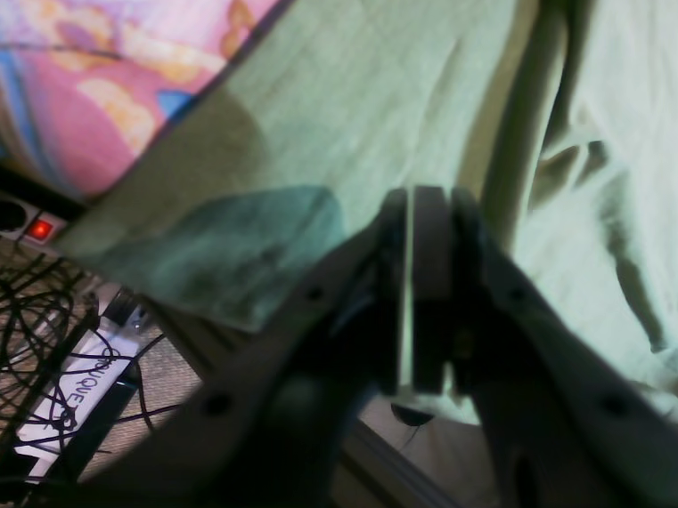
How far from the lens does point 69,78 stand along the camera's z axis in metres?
0.110

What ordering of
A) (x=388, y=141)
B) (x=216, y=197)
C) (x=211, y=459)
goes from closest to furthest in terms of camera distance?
1. (x=211, y=459)
2. (x=216, y=197)
3. (x=388, y=141)

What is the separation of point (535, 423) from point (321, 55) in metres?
0.112

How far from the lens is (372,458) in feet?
1.179

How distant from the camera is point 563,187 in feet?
0.632

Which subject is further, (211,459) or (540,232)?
(540,232)

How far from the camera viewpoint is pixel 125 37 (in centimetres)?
11.3

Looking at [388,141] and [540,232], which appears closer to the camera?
[388,141]

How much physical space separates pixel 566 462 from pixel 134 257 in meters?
0.110

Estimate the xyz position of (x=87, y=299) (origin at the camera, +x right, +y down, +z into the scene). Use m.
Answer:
(-0.374, 0.069, 0.820)

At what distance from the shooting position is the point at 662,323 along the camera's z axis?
0.941ft

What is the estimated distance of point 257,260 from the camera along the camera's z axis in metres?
0.145

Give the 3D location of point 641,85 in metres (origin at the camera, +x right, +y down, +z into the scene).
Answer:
(0.154, -0.087, 0.224)

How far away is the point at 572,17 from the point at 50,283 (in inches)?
31.86

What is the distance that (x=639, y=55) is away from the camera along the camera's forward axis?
0.709 feet

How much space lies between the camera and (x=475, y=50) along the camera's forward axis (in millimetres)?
168

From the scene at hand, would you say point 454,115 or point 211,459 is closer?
point 211,459

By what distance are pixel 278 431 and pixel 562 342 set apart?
4.4 cm

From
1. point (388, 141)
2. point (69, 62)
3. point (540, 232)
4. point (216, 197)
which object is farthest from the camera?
point (540, 232)

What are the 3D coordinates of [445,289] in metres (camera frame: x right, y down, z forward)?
(0.022, 0.007, 0.096)

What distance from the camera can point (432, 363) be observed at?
0.325 feet

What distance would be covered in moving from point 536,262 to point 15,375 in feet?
2.692

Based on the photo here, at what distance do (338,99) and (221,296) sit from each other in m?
0.066
